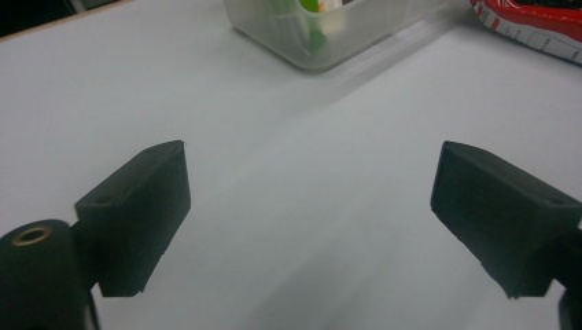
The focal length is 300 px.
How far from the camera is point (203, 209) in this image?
0.526 feet

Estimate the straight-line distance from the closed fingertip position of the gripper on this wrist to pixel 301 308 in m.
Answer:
0.057

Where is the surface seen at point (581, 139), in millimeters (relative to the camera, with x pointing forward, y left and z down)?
(187, -184, -16)

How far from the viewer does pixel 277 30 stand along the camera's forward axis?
0.229 meters

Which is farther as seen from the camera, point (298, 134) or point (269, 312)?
point (298, 134)

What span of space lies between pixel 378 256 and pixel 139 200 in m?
0.111

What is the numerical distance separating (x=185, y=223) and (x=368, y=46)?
0.209 m

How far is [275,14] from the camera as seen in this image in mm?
220

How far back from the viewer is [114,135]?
0.201m

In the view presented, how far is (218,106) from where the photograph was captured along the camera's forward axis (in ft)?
0.716

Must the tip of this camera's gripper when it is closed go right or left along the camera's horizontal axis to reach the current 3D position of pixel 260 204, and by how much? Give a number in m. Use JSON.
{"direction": "left", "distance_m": 0.027}

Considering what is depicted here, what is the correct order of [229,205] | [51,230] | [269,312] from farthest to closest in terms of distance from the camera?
[229,205] > [269,312] > [51,230]

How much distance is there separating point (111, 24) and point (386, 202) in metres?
0.330

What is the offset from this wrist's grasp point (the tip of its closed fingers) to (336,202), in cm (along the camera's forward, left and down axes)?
(4.9, -1.5, 1.4)

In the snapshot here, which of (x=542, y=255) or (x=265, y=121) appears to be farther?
(x=265, y=121)

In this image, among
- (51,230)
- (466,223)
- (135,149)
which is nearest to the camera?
(51,230)

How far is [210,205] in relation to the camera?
0.531 ft

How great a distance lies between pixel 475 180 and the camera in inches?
3.12

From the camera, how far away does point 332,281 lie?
134mm

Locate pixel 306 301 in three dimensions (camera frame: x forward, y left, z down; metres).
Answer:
(0.129, -0.007, 0.060)

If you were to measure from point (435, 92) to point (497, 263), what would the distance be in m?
0.176

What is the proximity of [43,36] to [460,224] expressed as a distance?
1.292 feet

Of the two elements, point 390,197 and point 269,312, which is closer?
point 269,312

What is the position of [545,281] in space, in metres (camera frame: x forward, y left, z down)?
(0.069, -0.059, 0.027)

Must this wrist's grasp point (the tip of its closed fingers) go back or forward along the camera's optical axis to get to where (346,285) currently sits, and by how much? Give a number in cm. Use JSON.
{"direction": "forward", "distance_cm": 2.0}

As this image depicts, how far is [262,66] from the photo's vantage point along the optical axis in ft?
0.821

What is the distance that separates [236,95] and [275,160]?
73mm
